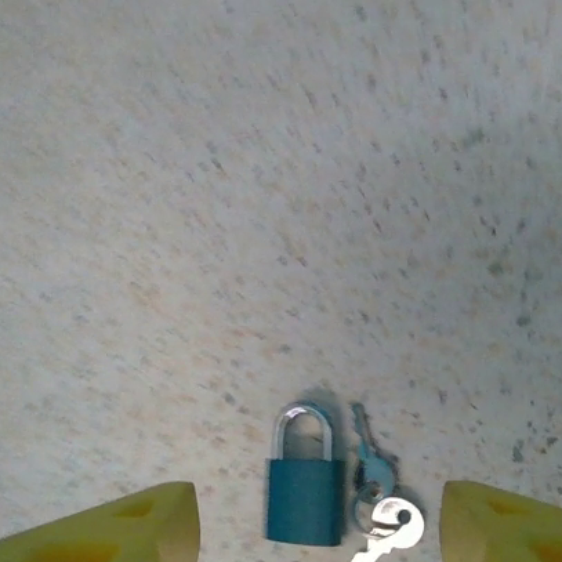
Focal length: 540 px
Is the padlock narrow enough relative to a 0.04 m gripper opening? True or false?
true
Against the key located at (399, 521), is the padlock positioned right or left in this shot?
left
